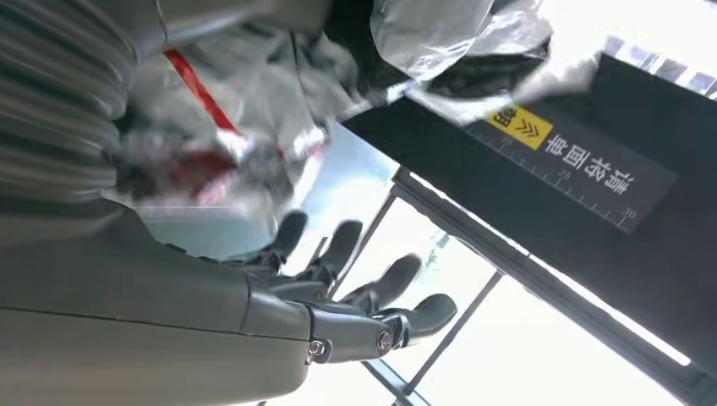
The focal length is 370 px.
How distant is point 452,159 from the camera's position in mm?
302

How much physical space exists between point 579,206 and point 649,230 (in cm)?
4.5

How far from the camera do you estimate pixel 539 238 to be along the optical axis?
0.910 feet

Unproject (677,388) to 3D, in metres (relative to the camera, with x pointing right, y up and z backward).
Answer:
(1.803, -1.028, -2.039)

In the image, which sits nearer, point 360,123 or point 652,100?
point 652,100

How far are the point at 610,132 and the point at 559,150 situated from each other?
0.03 m

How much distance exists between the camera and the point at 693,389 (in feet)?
6.62

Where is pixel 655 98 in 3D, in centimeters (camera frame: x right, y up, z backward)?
(20.0, 7.3, -24.2)

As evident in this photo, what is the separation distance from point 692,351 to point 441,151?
0.22 m

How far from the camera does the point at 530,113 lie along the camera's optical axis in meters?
0.27

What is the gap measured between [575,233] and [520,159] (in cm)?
6.8

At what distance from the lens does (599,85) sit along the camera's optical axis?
0.26m

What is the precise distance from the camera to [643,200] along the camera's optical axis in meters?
0.25

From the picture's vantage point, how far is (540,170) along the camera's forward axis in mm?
274

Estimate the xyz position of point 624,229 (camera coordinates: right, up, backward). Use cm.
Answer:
(18.7, -1.6, -25.3)

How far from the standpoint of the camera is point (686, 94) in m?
0.23

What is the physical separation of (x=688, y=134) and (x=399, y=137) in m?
0.20

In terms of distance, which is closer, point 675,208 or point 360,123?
point 675,208

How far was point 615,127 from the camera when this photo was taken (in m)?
0.25

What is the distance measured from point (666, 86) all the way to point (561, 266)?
13.9 centimetres
